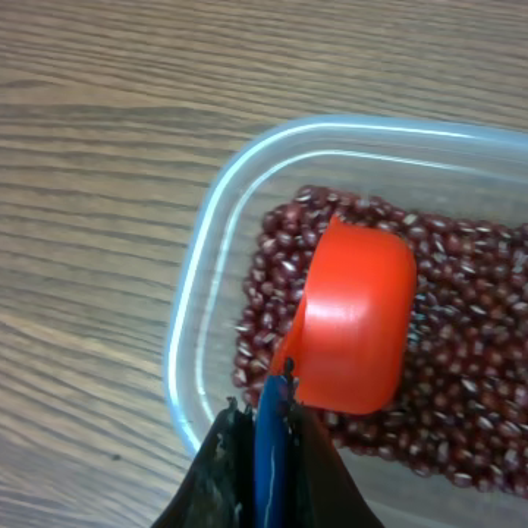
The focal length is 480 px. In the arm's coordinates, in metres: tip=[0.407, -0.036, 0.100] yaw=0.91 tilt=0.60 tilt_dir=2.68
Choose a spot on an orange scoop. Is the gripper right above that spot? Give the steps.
Orange scoop: pixel (343, 339)
Where the gripper would land: (318, 384)
Gap right in the picture ≈ 0.012 m
Gap up in the picture ≈ 0.019 m
Picture right, in the arm's axes = (cos(yaw), sin(yaw)) = (cos(0.91), sin(0.91)) = (0.614, 0.790)
Picture up, in the arm's axes = (-sin(yaw), cos(yaw)) = (-0.790, 0.614)
Move = gap right × picture right + gap up × picture up = 0.012 × (0.614, 0.790) + 0.019 × (-0.790, 0.614) = (-0.008, 0.021) m
Target = tip + move = (0.407, -0.036) + (-0.008, 0.021) = (0.399, -0.015) m
Length of the move = √((-0.008)² + 0.021²) = 0.022 m
Lined up (within 0.02 m)? 0.022 ≥ 0.02, so no
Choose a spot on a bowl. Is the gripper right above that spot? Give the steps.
Bowl: pixel (465, 170)
Where the gripper would land: (318, 384)
Gap right in the picture ≈ 0.048 m
Gap up in the picture ≈ 0.069 m
Picture right, in the arm's axes = (cos(yaw), sin(yaw)) = (cos(0.91), sin(0.91)) = (0.614, 0.790)
Picture up, in the arm's axes = (-sin(yaw), cos(yaw)) = (-0.790, 0.614)
Move = gap right × picture right + gap up × picture up = 0.048 × (0.614, 0.790) + 0.069 × (-0.790, 0.614) = (-0.025, 0.080) m
Target = tip + move = (0.407, -0.036) + (-0.025, 0.080) = (0.382, 0.044) m
Length of the move = √((-0.025)² + 0.080²) = 0.084 m
Lined up (within 0.02 m)? 0.084 ≥ 0.02, so no
